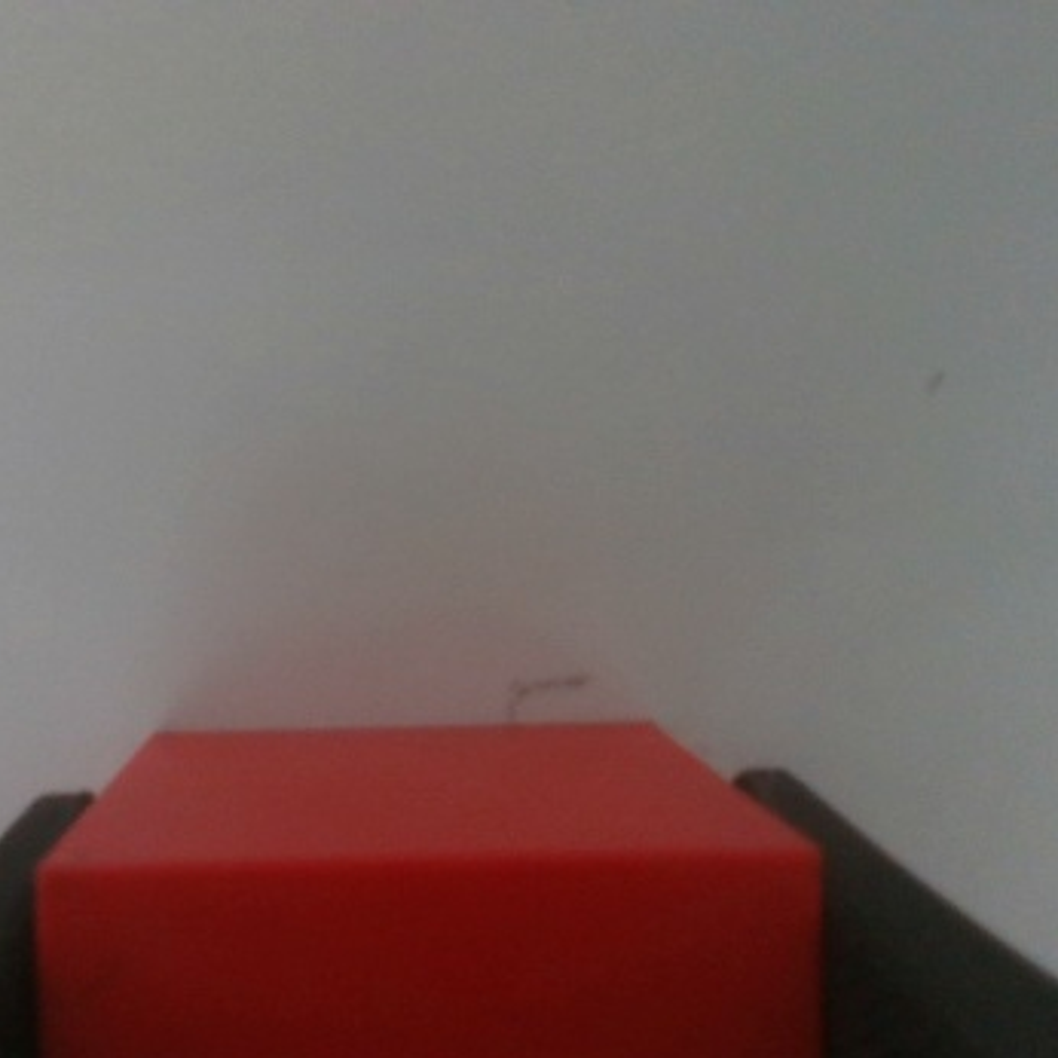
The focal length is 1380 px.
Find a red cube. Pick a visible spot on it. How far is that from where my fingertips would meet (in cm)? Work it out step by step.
Where the fingertips would meet: at (424, 911), depth ≈ 11.9 cm
Red cube: at (478, 912), depth ≈ 9.6 cm
Ahead = object depth - fingertip depth = 9.6 - 11.9 = -2.3 cm
Right of the fingertips ≈ 0.3 cm
Down from the fingertips ≈ -0.6 cm
Total distance = √(ahead² + right² + down²) = √((-2.3)² + 0.3² + (-0.6)²) = 2.4 cm
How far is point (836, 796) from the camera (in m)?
0.150
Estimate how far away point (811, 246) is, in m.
0.150
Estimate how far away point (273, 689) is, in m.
0.151
